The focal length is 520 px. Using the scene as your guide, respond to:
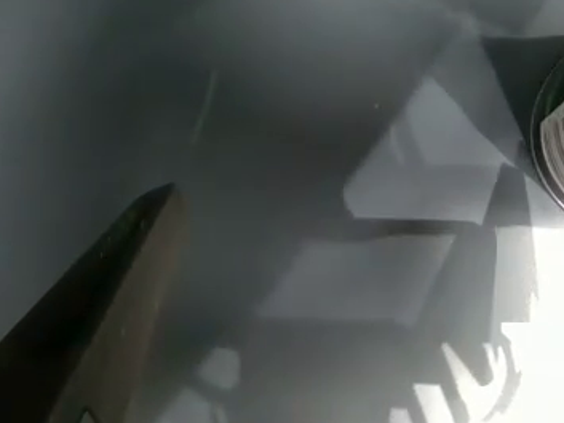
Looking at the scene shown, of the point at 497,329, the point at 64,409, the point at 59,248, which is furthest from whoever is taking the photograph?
the point at 59,248

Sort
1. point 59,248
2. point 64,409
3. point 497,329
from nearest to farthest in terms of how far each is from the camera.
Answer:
1. point 64,409
2. point 497,329
3. point 59,248

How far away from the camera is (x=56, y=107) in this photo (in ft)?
0.652

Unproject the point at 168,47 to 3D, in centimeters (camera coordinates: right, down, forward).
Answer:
(-3.8, -5.7, 19.0)

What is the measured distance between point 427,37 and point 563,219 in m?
0.073

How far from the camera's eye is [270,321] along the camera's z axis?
0.574 feet

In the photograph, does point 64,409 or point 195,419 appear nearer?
point 64,409

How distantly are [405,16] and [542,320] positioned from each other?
0.354ft

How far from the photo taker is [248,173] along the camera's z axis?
0.180 meters

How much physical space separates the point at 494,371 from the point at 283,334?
0.069m

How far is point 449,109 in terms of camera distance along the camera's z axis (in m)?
0.166

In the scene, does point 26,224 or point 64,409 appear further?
point 26,224

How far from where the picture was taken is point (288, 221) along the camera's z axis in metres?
0.176

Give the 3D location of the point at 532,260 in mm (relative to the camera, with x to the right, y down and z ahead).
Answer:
(79, 16, 156)

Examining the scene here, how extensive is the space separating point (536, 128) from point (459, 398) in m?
0.088

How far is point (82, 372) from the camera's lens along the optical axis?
0.080 meters

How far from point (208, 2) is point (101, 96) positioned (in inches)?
1.96

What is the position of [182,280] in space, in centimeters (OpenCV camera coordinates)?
(-3.3, 2.4, 18.3)

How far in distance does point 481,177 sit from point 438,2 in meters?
0.060

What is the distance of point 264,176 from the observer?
0.586 feet

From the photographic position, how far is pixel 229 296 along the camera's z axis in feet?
0.587

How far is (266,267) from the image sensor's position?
0.580 ft
